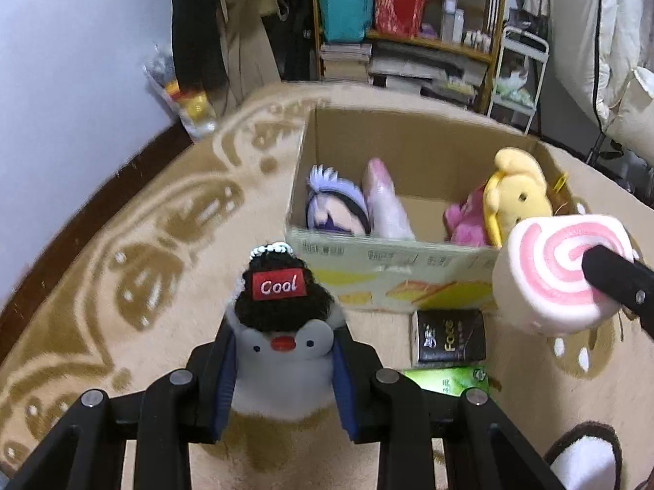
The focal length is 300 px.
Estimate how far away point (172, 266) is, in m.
0.306
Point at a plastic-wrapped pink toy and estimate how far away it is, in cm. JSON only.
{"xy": [389, 222], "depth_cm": 23.9}
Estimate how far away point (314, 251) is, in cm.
18.2
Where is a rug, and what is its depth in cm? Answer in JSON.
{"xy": [150, 286], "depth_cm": 29.7}
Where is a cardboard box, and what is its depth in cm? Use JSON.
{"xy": [438, 153], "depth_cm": 26.2}
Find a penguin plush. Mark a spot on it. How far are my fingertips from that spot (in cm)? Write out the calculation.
Where the fingertips would meet: at (282, 321), depth ~ 13.1 cm
Penguin plush: at (283, 319), depth ~ 9.7 cm
Forward = object depth - fingertip depth = 9.7 - 13.1 = -3.4 cm
Right of the fingertips ~ 0.0 cm
Down from the fingertips ~ -1.0 cm
Distance = sqrt(forward**2 + right**2 + down**2) = sqrt((-3.4)**2 + 0.0**2 + (-1.0)**2) = 3.5 cm
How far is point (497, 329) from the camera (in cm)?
22.3
